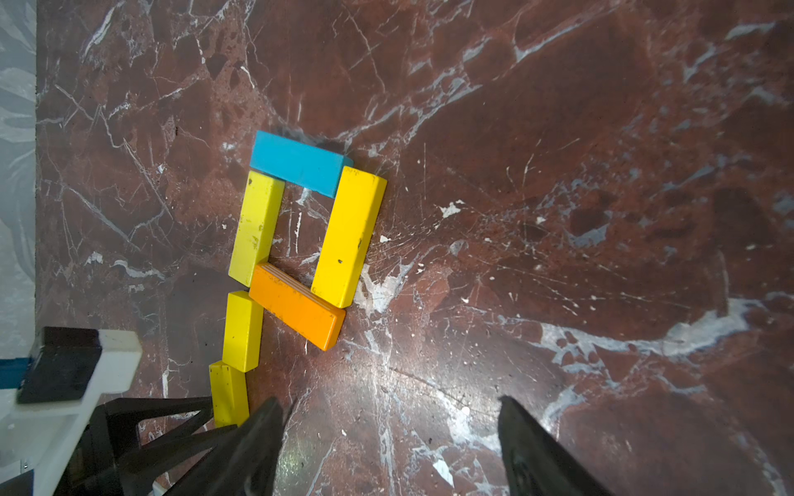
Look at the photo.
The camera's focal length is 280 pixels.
Hey, is the blue block near column 290, row 160 within 10 cm of your fingertips right now? Return a boolean.
False

Hey, is the side yellow block near column 227, row 379 within 30 cm of your fingertips right now? Return a boolean.
True

Hey, is the orange block near column 277, row 292 within 20 cm of your fingertips right now? Return a boolean.
True

